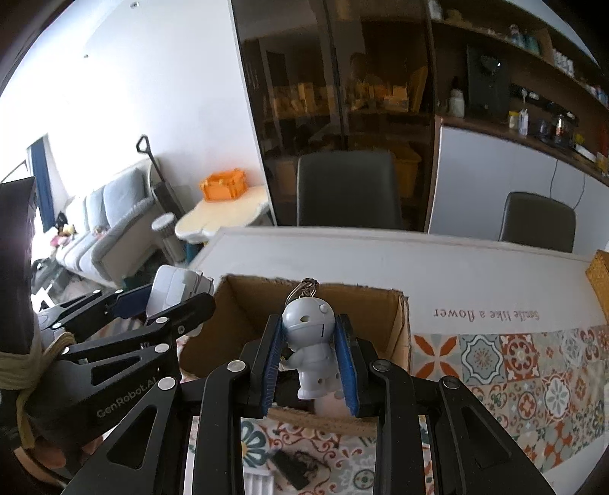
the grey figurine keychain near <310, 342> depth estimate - 10.6 centimeters.
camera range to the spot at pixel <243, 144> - 142.9 centimeters.
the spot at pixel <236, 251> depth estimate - 61.2 centimeters.
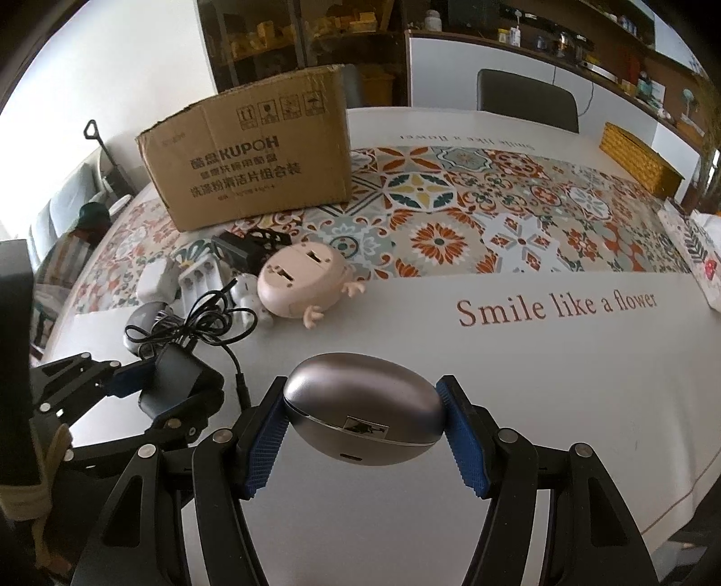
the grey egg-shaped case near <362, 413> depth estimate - 8.9 centimeters.
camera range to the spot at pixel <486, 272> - 22.9 centimeters.
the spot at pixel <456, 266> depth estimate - 23.5 centimeters.
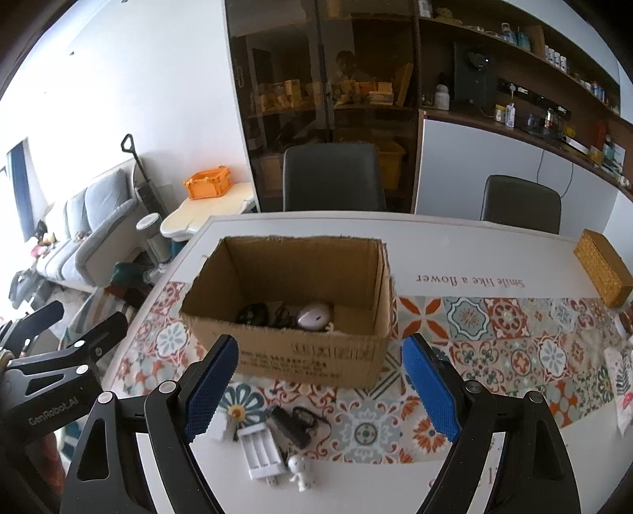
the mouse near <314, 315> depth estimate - 37.9 centimeters.
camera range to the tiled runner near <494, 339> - 33.8 centimeters.
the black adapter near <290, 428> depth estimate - 25.8 centimeters.
